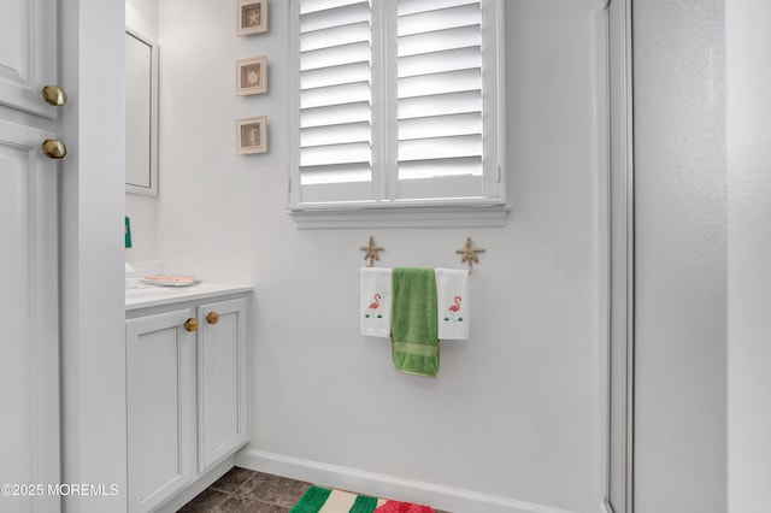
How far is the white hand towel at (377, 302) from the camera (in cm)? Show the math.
Endpoints: (375, 267), (375, 337)
Physical span ≈ 27.1 cm
Span in the image = 337 − 267 = 70 px
Focal length ≈ 390 px
Depth = focal length × physical span / span in the image = 390 × 27.1 / 70 = 151.0 cm
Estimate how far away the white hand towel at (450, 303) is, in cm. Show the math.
Endpoints: (451, 268), (452, 340)
Physical span ≈ 25.7 cm
Span in the image = √((452 − 451)² + (340 − 268)²) = 72 px
Depth = focal length × physical span / span in the image = 390 × 25.7 / 72 = 139.2 cm
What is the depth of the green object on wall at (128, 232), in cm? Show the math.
Endpoints: (128, 216), (128, 248)
Physical span ≈ 14.0 cm
Span in the image = 248 − 216 = 32 px
Depth = focal length × physical span / span in the image = 390 × 14.0 / 32 = 170.6 cm
